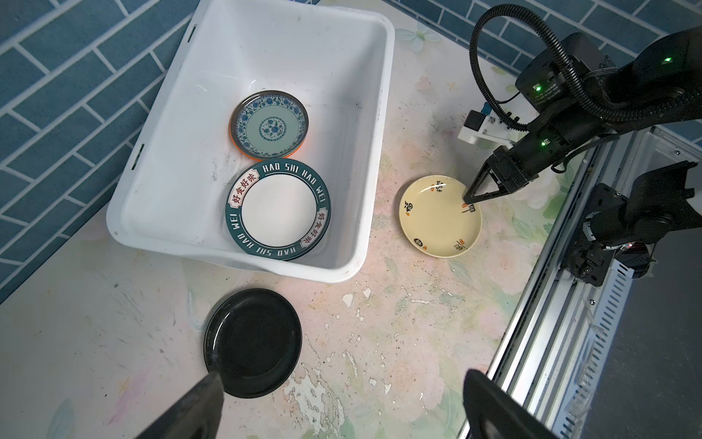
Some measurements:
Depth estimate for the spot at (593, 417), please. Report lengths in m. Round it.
0.39
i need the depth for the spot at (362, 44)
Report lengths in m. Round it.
0.42
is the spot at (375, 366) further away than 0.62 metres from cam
no
